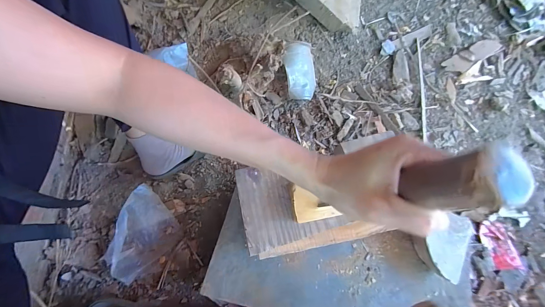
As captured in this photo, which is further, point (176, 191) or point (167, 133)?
point (176, 191)

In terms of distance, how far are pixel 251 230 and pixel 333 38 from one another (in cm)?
60.2

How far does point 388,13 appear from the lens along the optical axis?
796mm

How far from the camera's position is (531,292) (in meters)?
0.608

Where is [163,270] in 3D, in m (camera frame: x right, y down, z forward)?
(-0.221, 0.235, 0.532)

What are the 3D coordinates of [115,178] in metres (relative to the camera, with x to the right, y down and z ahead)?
(-0.356, 0.057, 0.588)

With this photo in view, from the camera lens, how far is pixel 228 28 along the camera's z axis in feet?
2.321

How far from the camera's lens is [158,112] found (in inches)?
9.44

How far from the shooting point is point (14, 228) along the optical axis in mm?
316

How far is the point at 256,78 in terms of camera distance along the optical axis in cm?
64.1

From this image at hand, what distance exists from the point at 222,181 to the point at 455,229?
1.508ft

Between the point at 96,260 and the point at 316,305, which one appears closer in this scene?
the point at 316,305

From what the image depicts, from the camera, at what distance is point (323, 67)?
732 millimetres

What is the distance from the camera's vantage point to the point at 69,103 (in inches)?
8.11

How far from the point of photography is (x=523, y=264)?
0.618 meters

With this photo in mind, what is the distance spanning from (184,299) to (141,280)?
95 millimetres

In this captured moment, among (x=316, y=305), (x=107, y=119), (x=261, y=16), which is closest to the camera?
(x=316, y=305)

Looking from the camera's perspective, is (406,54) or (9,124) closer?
(9,124)

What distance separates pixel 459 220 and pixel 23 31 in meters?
0.608

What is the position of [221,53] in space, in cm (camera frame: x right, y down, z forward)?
(-13.3, -26.0, 67.7)

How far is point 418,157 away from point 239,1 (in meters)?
0.722

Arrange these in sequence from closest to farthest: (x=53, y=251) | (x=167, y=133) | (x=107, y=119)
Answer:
(x=167, y=133) → (x=53, y=251) → (x=107, y=119)

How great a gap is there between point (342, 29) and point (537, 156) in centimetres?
63.7
